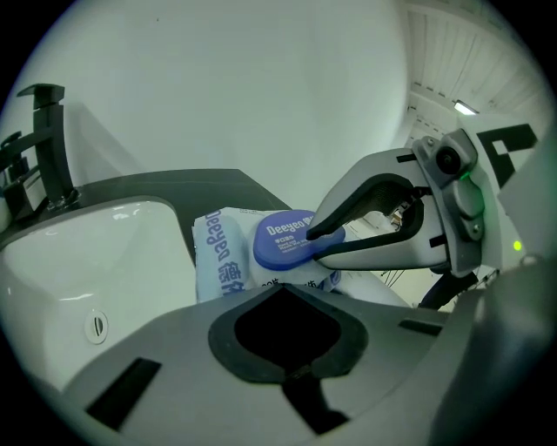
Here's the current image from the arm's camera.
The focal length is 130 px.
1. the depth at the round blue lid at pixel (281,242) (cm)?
The camera sees the round blue lid at pixel (281,242) at a depth of 13 cm.
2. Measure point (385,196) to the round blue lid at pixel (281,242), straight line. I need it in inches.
The round blue lid at pixel (281,242) lies at a distance from point (385,196) of about 4 in.
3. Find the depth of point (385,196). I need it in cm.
The camera sees point (385,196) at a depth of 10 cm.
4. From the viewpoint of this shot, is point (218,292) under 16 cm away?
yes
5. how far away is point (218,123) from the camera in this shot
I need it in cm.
The distance from the camera to point (218,123) is 24 cm.
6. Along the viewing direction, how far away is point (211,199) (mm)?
Point (211,199) lies at roughly 198 mm from the camera.
